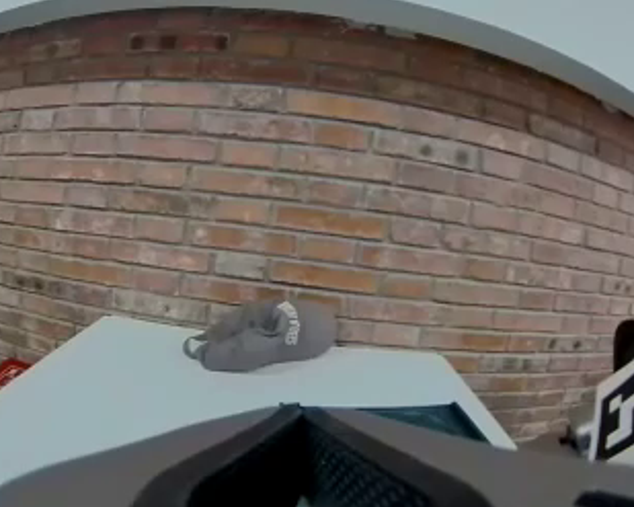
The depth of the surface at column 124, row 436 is 325 millimeters.
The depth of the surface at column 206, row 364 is 510 millimeters.
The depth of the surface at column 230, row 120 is 582 millimeters.
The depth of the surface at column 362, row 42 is 564 millimeters.
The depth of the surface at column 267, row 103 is 580 millimeters.
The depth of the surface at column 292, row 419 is 98 millimeters.
